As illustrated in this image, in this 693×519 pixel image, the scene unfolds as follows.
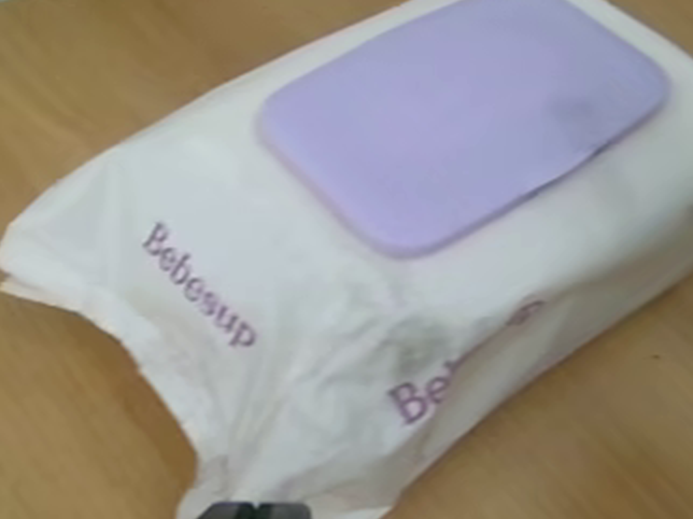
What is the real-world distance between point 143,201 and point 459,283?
87 mm

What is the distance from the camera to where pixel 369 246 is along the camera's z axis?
0.712 feet

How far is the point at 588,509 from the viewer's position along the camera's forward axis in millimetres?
259

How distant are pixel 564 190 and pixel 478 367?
57mm

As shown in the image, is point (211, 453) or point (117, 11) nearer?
point (211, 453)

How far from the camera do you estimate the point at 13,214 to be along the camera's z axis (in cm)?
30.2

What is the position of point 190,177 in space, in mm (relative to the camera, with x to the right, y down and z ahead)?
(-41, -21, 223)

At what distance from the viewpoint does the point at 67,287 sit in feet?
0.792

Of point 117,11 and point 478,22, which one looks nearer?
point 478,22

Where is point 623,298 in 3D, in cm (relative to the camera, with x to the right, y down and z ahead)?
(8.5, 1.2, 25.7)

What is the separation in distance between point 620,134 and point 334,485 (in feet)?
0.431

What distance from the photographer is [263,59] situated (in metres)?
0.361

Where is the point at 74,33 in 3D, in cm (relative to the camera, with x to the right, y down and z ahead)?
(-11.4, -9.4, 35.6)

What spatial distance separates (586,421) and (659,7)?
0.224 meters

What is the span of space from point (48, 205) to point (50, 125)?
0.100 meters

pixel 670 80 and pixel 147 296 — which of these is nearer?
pixel 147 296

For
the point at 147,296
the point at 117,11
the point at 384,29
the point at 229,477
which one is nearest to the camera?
the point at 229,477

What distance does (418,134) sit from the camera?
0.233 meters

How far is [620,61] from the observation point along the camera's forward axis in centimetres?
26.1

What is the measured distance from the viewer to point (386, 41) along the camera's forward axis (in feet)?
0.822

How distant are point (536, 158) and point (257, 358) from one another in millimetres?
96

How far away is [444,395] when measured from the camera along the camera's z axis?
0.214 meters

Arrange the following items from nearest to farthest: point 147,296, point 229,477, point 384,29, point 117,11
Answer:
point 229,477 → point 147,296 → point 384,29 → point 117,11
